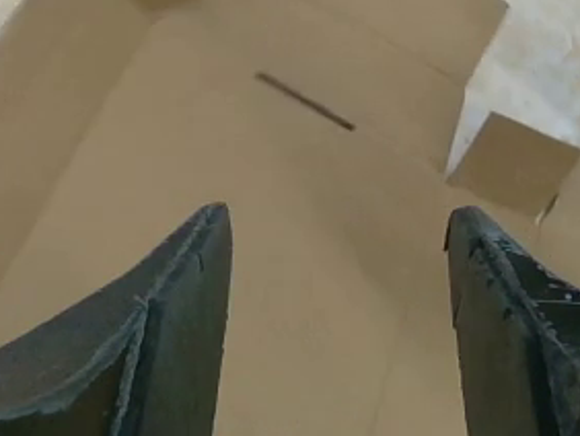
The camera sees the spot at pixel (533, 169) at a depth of 0.424 metres.
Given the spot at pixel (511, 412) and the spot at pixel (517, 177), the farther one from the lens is the spot at pixel (517, 177).
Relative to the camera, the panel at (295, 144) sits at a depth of 0.432 metres.
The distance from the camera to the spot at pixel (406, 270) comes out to 0.421 metres.
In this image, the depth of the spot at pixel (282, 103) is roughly 0.438 metres.
